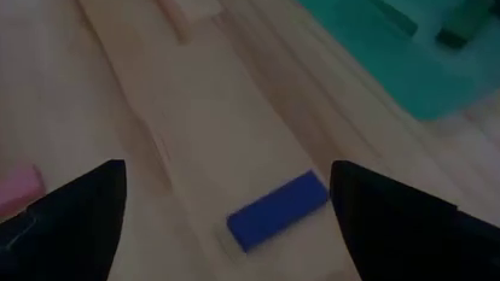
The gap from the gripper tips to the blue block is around 18.8 centimeters.
